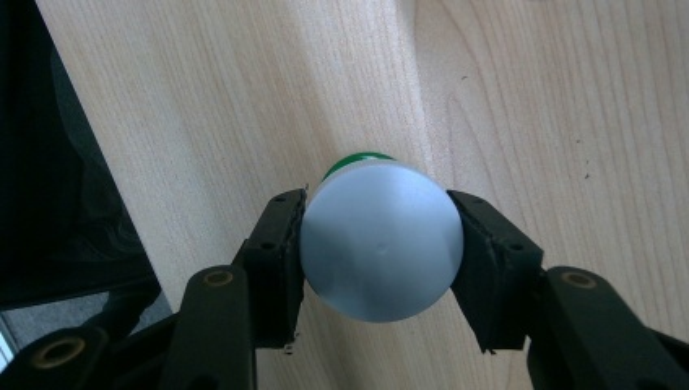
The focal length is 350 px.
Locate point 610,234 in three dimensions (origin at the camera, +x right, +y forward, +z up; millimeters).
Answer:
(106, 139, -16)

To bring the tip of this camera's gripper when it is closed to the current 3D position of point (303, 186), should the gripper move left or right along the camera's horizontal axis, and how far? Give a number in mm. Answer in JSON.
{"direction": "left", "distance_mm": 25}

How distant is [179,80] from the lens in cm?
13.1

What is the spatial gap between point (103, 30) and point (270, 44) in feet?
0.20

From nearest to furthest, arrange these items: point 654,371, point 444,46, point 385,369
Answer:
point 654,371 < point 444,46 < point 385,369

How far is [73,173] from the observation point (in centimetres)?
22.1

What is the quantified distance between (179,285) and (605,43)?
18.8cm

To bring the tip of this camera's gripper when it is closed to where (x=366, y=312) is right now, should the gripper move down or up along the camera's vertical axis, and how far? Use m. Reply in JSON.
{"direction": "down", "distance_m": 0.022}

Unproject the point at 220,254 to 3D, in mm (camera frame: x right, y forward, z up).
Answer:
(-50, 143, -24)

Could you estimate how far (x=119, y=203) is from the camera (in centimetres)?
24.2

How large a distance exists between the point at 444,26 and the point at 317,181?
0.239ft

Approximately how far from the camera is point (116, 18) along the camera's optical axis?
0.13m

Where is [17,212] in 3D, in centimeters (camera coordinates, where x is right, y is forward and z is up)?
(-19.8, 21.2, -1.1)

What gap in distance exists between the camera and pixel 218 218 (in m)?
0.14

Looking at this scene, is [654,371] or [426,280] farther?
[426,280]

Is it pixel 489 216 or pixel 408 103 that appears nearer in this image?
pixel 489 216

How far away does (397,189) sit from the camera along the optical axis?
81 millimetres

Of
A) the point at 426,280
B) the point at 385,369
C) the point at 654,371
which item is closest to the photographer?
the point at 654,371

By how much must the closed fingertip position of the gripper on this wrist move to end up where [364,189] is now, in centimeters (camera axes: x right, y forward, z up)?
(-0.4, -3.1, 0.8)

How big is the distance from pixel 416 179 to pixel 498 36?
8.0 cm

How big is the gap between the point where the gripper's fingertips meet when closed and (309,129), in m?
0.04

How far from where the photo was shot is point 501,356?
0.488 feet

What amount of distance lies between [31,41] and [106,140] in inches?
4.46

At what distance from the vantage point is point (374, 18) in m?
0.13

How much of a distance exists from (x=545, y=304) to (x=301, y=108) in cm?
10.0

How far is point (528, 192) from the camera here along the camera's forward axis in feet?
0.45

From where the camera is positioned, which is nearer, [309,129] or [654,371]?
[654,371]
